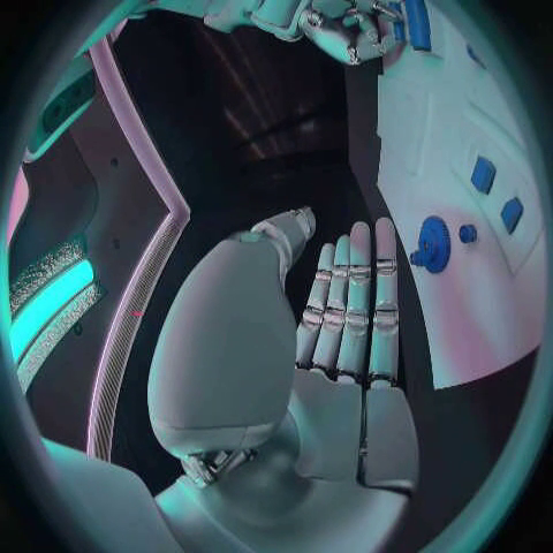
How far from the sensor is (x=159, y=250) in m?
1.29

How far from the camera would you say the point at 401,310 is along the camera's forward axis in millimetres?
295

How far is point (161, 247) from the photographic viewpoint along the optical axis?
1.31 m

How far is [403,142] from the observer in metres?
0.17

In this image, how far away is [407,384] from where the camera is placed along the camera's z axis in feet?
0.79

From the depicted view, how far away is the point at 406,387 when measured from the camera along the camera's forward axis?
0.797 ft
